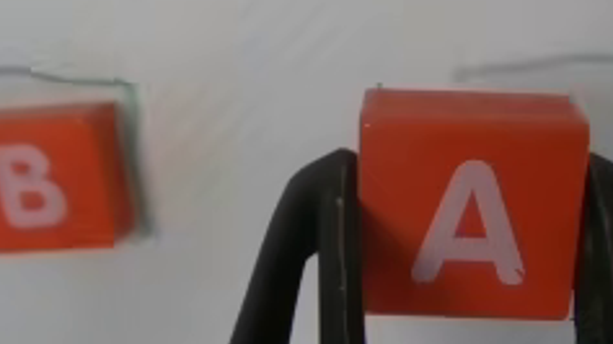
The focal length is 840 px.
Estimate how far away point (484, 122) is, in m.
0.11
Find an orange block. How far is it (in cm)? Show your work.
Pixel: (37, 153)
Endpoints: (38, 106), (49, 248)
Size in the image = sqrt((49 - 38)^2 + (248 - 106)^2) = 142 px
True size: about 3.0 cm
Depth = focal length * true size / size in the image = 840 * 3.0 / 142 = 17.7 cm
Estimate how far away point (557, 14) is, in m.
0.17
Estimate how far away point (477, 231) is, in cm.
11.1
